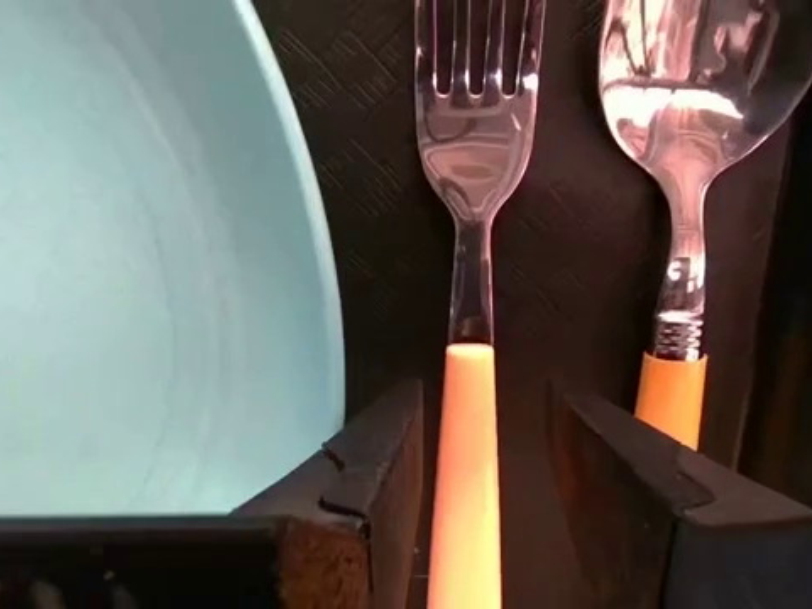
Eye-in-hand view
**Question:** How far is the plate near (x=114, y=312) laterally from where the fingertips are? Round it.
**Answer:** 3 inches left, roughly.

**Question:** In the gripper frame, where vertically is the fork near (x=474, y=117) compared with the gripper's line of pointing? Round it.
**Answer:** 2 inches up.

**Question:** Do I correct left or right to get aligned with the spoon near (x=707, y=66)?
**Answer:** right

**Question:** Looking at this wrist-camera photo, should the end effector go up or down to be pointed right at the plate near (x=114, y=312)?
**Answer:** Up, as the camera sees it.

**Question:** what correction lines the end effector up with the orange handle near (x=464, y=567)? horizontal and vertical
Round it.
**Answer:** The offset is 0 inches left and 1 inch down.

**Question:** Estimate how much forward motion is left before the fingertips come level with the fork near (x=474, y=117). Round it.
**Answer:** Approximately 1 inch.

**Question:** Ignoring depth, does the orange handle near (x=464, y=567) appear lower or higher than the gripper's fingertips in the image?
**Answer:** In the image, the orange handle near (x=464, y=567) appears lower than the gripper's fingertips.

